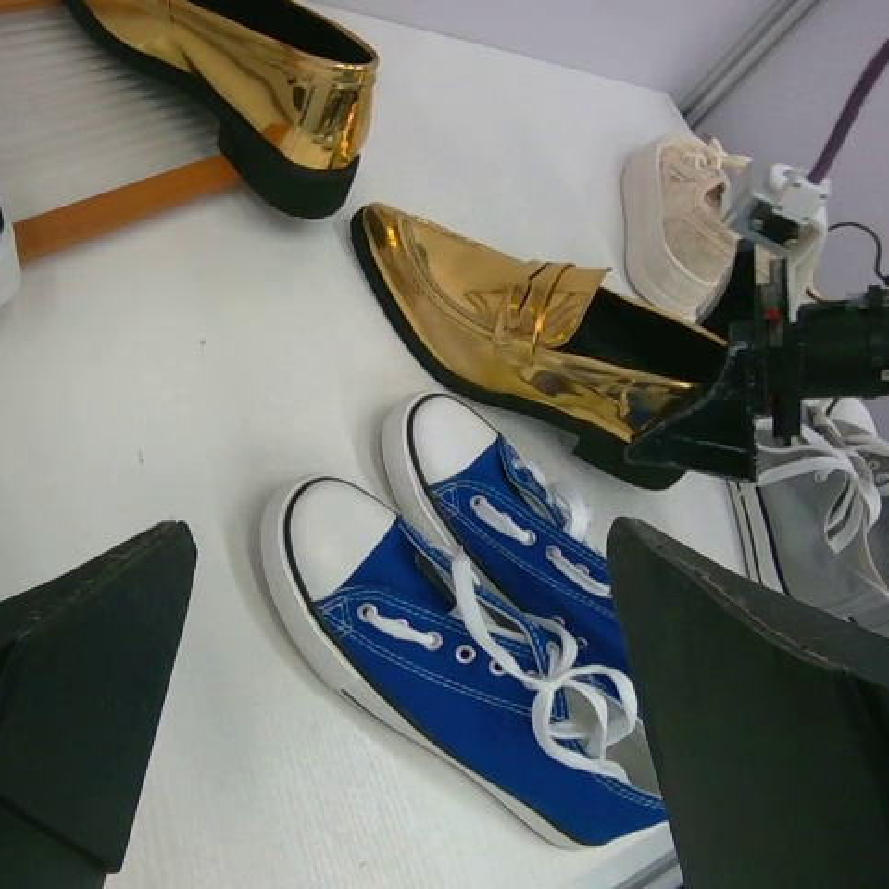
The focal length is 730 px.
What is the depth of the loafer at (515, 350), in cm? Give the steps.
Physical size: about 10.6 cm
Opposite edges: (488, 403), (561, 264)
Size in pixels = sqrt((561 - 488)^2 + (403 - 264)^2) = 157 px
Depth = focal length * physical size / size in pixels = 730 * 10.6 / 157 = 49.3 cm
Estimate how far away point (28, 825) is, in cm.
8.6
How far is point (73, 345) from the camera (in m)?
0.395
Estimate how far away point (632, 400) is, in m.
0.464
